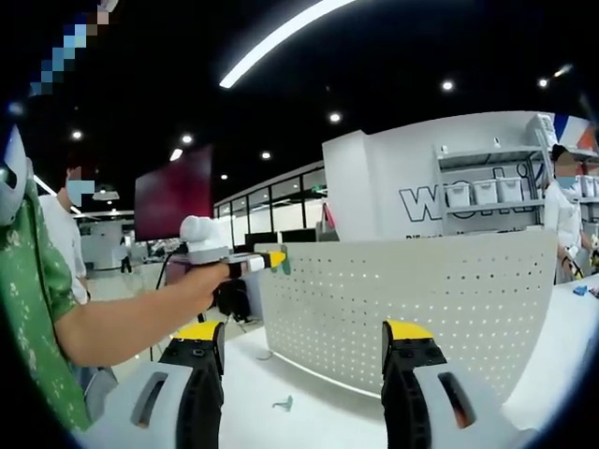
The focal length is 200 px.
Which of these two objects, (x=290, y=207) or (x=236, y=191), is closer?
(x=290, y=207)

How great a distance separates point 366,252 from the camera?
34.1 centimetres

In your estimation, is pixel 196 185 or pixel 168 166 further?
pixel 168 166

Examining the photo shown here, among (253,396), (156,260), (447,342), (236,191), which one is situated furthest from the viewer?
(236,191)

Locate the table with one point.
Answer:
[309, 421]

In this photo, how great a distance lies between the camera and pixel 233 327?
223.5cm

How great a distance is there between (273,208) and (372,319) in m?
4.70

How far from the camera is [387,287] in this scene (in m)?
0.31

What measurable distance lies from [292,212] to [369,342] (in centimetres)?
420.5

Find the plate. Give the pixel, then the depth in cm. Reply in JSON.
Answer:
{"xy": [421, 299], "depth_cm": 27.1}

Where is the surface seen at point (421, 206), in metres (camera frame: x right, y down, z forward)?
(1.571, -0.336, 2.267)

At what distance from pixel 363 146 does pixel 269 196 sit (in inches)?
119.45

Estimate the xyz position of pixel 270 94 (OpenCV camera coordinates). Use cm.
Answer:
(-45.0, -194.8, 227.9)

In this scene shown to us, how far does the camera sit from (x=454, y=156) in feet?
4.81

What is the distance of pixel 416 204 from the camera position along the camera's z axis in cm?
231.6

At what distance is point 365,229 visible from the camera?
2585 millimetres

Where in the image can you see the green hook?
(284, 263)

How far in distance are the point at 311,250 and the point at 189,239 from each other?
0.830ft

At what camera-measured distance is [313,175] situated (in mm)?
4052

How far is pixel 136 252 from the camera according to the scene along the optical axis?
164.25 inches
